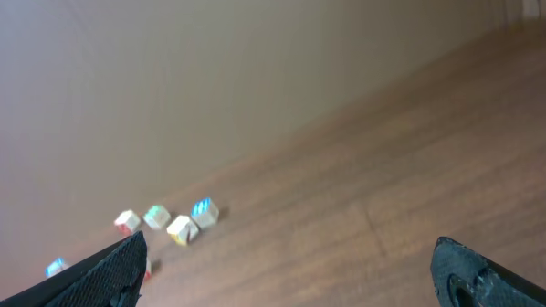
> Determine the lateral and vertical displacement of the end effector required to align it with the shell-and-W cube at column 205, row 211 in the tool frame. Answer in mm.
134 left and 222 down
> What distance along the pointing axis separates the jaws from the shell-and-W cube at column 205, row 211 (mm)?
306
